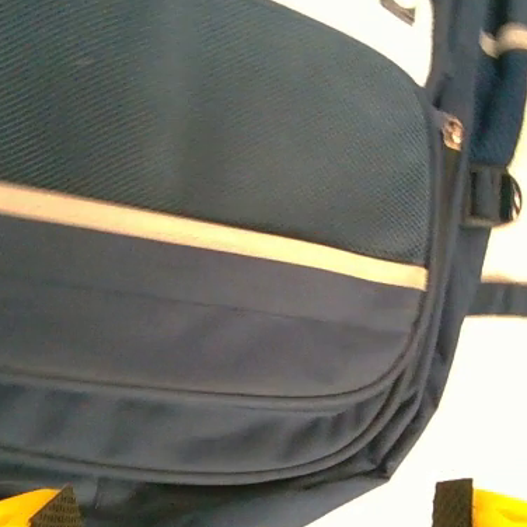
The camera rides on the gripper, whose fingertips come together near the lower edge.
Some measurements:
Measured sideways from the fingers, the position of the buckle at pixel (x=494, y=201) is 12.6 cm to the right.
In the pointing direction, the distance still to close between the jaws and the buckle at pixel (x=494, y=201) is 21.5 cm.
